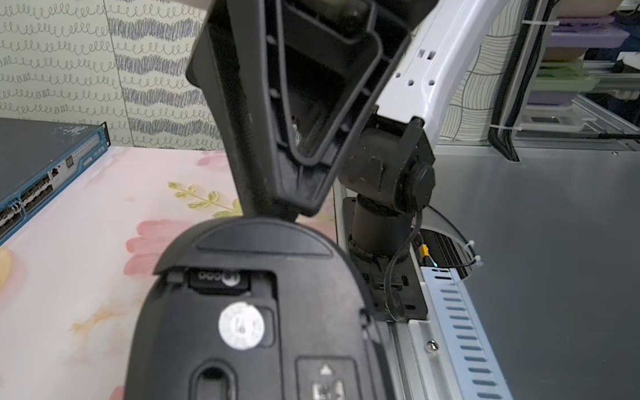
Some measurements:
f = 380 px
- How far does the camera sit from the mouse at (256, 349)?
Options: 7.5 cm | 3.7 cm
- 7.5 cm
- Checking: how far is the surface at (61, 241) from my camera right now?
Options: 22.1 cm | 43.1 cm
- 43.1 cm
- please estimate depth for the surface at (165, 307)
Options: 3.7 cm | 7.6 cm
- 7.6 cm
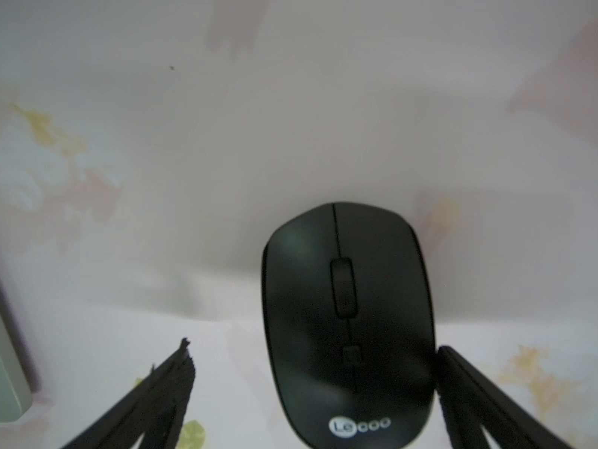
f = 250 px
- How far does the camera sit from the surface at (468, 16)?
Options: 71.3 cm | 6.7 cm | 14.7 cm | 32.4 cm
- 6.7 cm
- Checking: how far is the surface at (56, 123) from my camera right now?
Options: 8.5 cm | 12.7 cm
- 8.5 cm
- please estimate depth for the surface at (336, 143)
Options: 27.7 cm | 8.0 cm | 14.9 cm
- 8.0 cm
